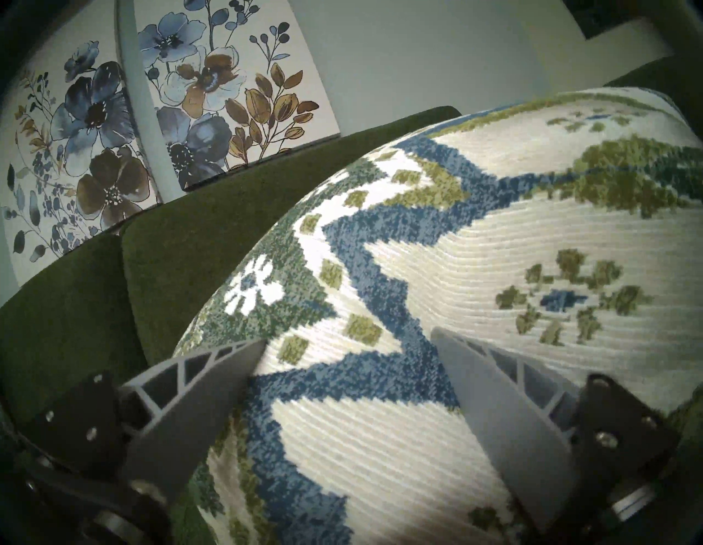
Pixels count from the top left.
Say the depth of the spot at pixel column 402, row 159. 13.5cm
Which is the more faraway one, the cushion near column 494, row 247 or the spot at pixel column 382, row 54? the spot at pixel column 382, row 54
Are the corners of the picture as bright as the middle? No, the corners are darker than the middle.
Depth estimate for the spot at pixel column 313, row 411, please. 9.1cm
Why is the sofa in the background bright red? The sofa isn't red; it is dark green.
Work out how far the spot at pixel column 298, row 92 is from the camera's viewpoint. 91.2cm
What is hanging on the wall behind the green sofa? Two floral art panels
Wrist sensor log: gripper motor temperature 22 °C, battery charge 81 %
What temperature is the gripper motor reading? 22 °C
